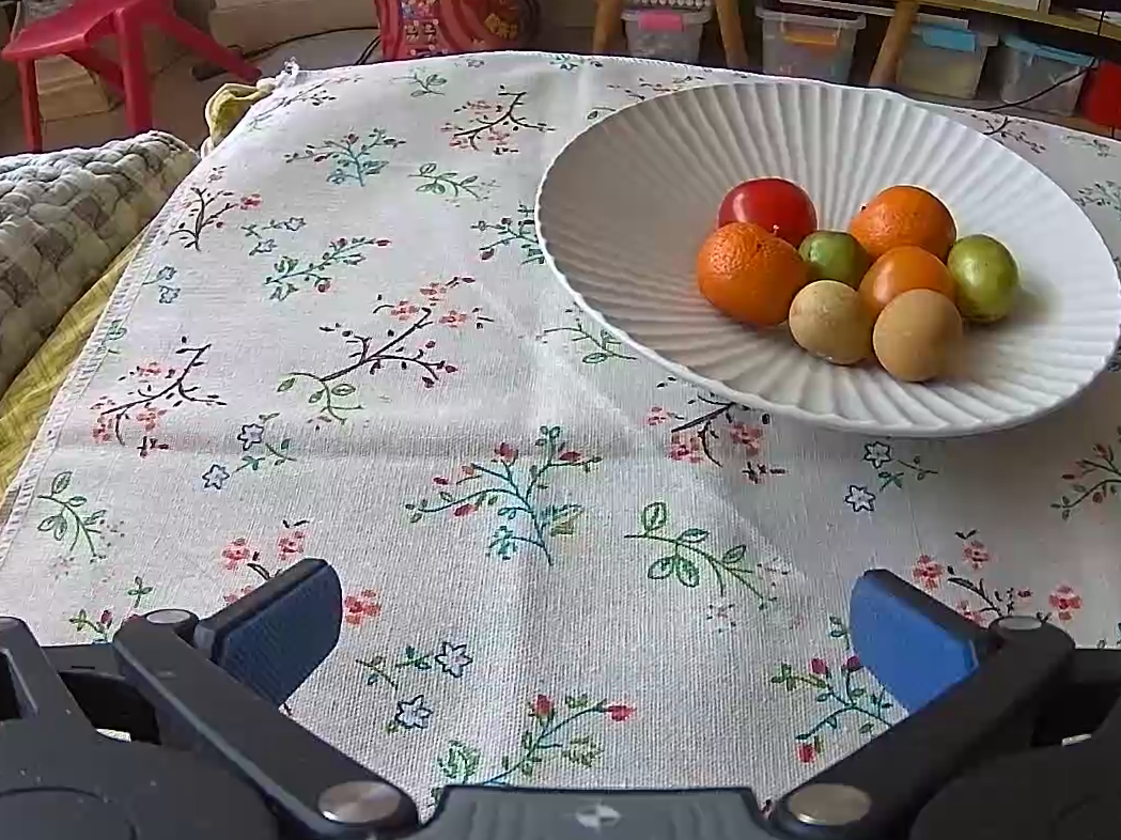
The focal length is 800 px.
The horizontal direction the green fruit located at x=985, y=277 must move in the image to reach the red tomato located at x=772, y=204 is left.
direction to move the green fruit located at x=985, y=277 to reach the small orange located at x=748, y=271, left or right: left
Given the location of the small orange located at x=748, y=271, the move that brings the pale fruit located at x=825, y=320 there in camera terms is 2.2cm left, 1.5cm up and 0.8cm forward.
